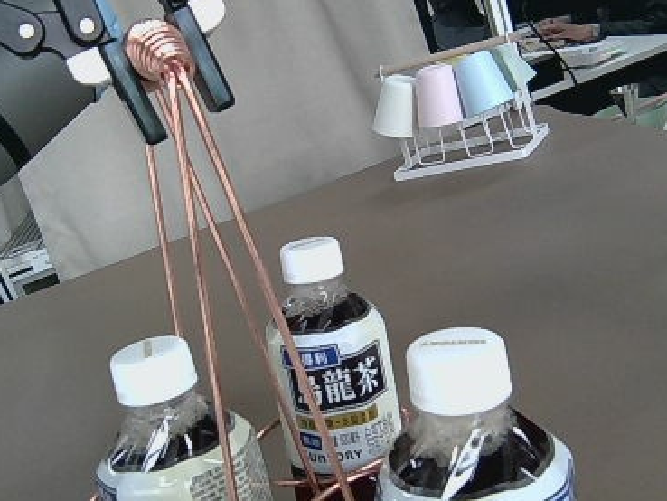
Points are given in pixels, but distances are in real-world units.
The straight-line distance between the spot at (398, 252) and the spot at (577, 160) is 31.0 centimeters.
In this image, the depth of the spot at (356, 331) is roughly 39.8 centimeters.
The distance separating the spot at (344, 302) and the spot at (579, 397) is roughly 27.9 centimeters.
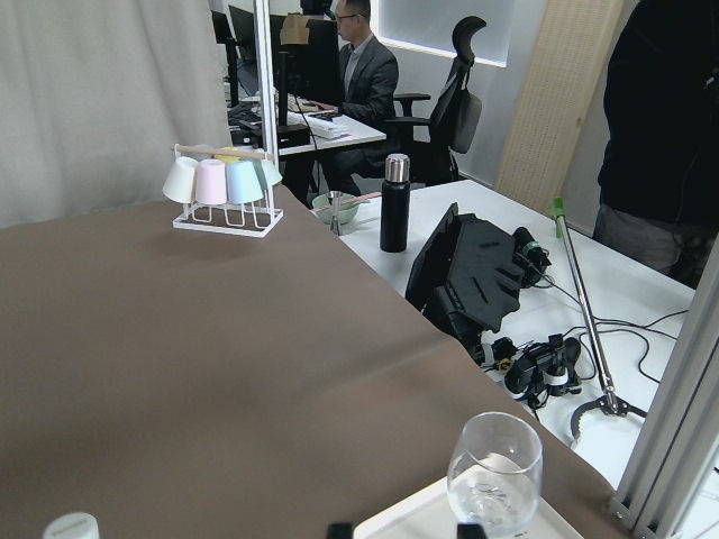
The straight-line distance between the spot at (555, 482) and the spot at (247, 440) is 38.1 centimeters.
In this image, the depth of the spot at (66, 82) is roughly 163.5 centimeters.
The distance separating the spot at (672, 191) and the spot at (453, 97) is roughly 165.2 centimeters.
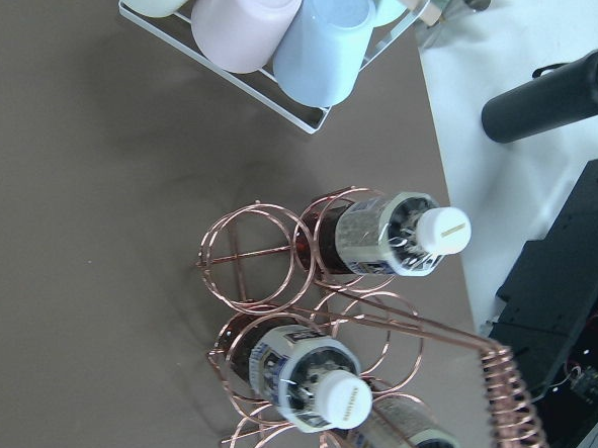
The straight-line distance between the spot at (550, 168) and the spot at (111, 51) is 63.7 centimeters.
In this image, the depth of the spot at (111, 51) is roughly 44.8 centimeters.
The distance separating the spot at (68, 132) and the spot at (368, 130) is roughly 30.6 centimeters.
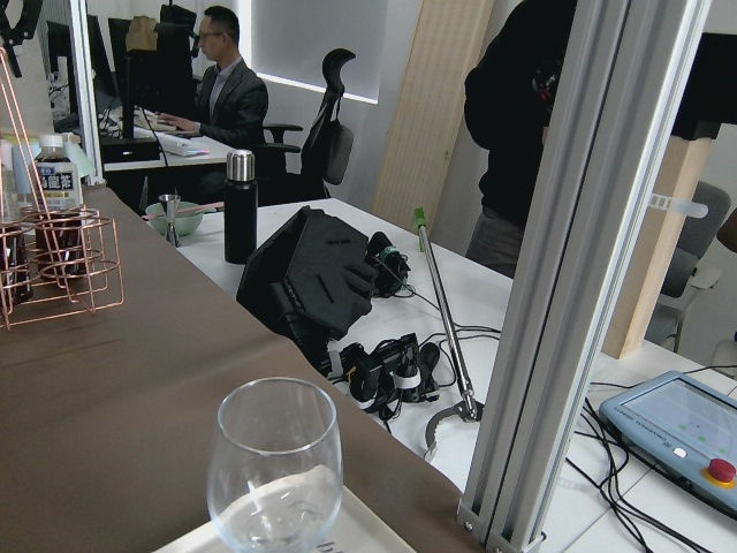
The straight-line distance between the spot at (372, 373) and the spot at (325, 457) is 39.9 centimeters.
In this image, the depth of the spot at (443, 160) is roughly 258.9 centimeters.
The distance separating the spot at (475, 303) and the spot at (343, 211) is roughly 59.4 centimeters.
